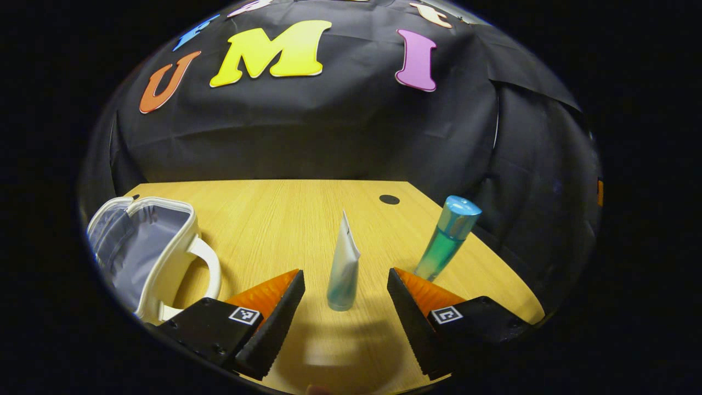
Quick check: how far is pixel x=366, y=313 from pixel x=469, y=124?
(A) 73.7 centimeters (B) 158.8 centimeters
A
Report the depth value at pixel x=266, y=148.
(A) 28.3 centimeters (B) 42.4 centimeters (C) 63.6 centimeters
B
how far away is pixel x=407, y=214 from the camera in this shot
(A) 38.5 centimeters (B) 68.4 centimeters
A
depth from camera for pixel x=275, y=130
(A) 40.4 centimeters (B) 79.0 centimeters
A
hey which is further back, pixel x=211, y=139 or pixel x=469, y=124
(A) pixel x=211, y=139 (B) pixel x=469, y=124
B
Which is the more distant of pixel x=366, y=313 and pixel x=316, y=257?
(A) pixel x=366, y=313 (B) pixel x=316, y=257
B
